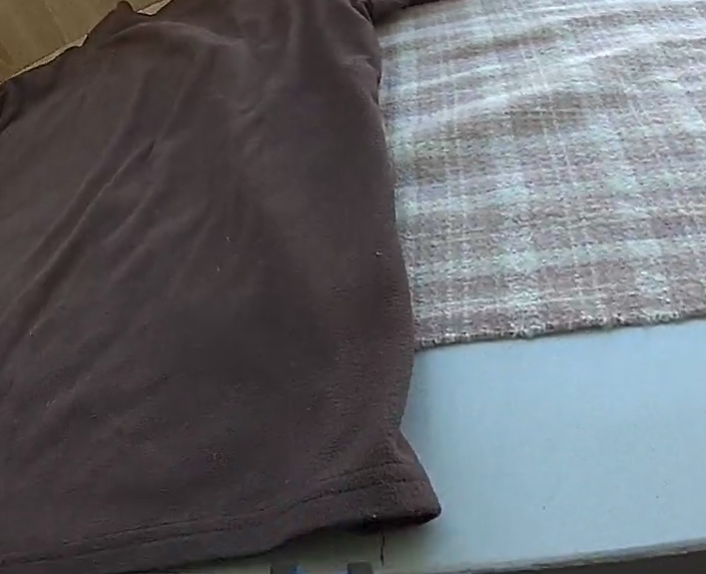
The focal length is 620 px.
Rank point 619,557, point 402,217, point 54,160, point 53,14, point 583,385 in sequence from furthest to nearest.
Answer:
point 53,14
point 54,160
point 402,217
point 583,385
point 619,557

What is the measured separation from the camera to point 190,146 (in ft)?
1.159

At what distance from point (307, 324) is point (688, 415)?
13.2cm

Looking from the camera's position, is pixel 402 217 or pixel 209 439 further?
pixel 402 217

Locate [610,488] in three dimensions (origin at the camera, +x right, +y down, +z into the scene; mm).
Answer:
(72, 52, 154)

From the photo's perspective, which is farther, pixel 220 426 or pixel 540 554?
pixel 220 426

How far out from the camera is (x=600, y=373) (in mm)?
182

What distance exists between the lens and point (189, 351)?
0.776 ft

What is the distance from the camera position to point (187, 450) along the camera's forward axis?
0.674ft

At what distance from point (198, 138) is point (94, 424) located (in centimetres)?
19.1

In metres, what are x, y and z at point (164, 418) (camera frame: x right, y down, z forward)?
(-0.070, 0.047, 0.219)

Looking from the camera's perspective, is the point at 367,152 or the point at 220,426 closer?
the point at 220,426

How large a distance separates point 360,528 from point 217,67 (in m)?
0.358

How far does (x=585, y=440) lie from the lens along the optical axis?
0.167 meters

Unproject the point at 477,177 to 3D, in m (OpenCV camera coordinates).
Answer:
(0.054, -0.049, 0.268)

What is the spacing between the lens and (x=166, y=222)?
0.306 meters

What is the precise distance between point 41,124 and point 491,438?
1.677 feet

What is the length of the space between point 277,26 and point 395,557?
1.338 ft

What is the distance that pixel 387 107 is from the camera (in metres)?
0.336

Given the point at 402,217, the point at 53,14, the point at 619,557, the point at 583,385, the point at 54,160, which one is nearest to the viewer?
the point at 619,557

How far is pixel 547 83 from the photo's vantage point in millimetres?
307

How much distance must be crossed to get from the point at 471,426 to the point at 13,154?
0.485 m

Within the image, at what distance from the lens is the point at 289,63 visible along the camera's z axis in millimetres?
387
